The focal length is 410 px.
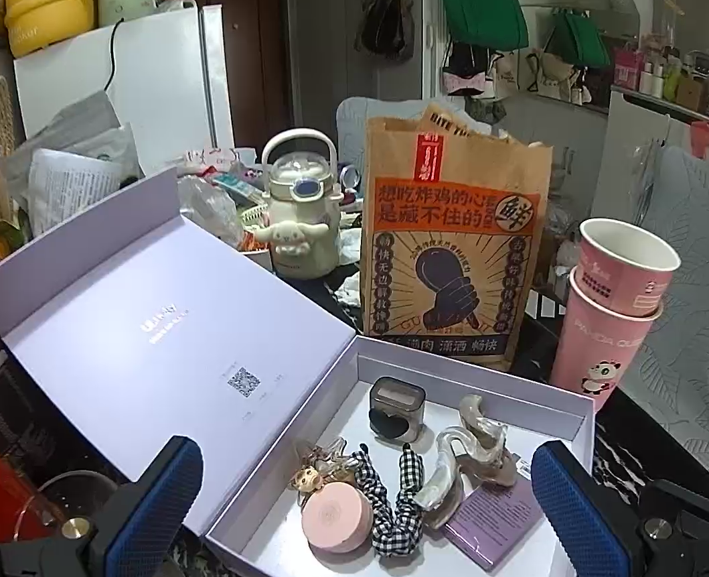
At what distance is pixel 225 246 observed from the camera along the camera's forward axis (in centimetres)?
38.4

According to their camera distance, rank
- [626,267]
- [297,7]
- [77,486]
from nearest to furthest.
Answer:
[77,486] < [626,267] < [297,7]

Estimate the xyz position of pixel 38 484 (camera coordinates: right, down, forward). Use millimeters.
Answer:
(-288, 167, 257)

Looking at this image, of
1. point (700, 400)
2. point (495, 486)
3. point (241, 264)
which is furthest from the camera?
point (700, 400)

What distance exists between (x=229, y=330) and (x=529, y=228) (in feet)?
0.854

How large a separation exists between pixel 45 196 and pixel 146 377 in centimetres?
33.7

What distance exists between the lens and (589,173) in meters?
1.867

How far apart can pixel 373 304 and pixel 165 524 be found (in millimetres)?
290

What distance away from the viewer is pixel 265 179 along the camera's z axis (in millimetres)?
510

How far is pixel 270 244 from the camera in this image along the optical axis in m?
0.512

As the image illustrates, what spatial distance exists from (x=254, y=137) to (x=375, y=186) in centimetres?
372.7

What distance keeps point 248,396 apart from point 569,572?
251mm

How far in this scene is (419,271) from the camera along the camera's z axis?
1.136ft

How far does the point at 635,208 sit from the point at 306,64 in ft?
9.366

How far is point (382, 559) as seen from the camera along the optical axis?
0.241 metres

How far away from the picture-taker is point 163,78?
0.778 m

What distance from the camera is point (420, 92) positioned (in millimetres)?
1820

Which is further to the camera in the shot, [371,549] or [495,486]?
[495,486]

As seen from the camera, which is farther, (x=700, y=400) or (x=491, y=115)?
(x=491, y=115)

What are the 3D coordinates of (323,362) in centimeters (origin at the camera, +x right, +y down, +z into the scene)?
(-2.6, 6.1, 33.2)

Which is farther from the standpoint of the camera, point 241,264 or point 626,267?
point 241,264

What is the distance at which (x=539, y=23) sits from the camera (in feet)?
6.005

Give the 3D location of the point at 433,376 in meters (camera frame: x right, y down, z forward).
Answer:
(0.070, 0.077, 0.352)
